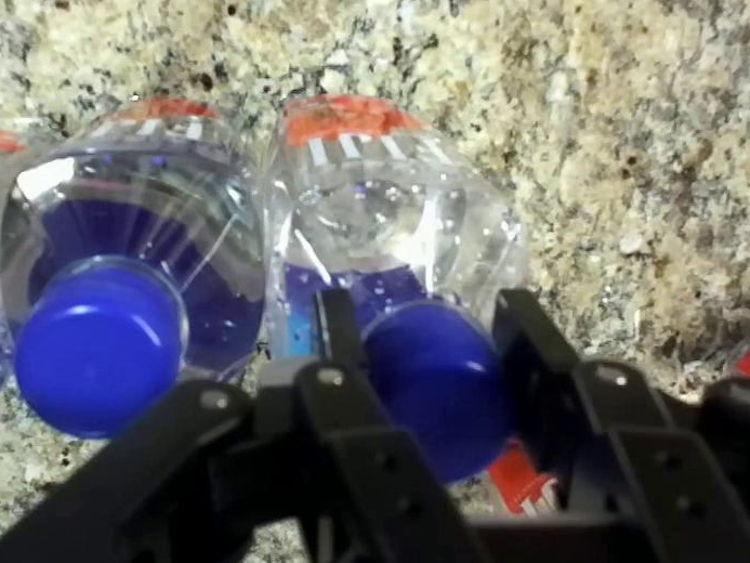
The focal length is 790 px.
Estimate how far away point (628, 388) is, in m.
0.125
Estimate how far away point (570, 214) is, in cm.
32.9
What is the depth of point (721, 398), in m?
0.121
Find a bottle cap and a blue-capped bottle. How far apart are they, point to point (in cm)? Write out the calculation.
Bottle cap: at (433, 357), depth ≈ 14.6 cm
Blue-capped bottle: at (134, 244), depth ≈ 16.4 cm
Offset across the image ≈ 6.2 cm
Depth offset = 16.4 - 14.6 = 1.8 cm
Straight-line distance = √(offset across the image² + depth offset²) = √(6.2² + 1.8²) = 6.5 cm
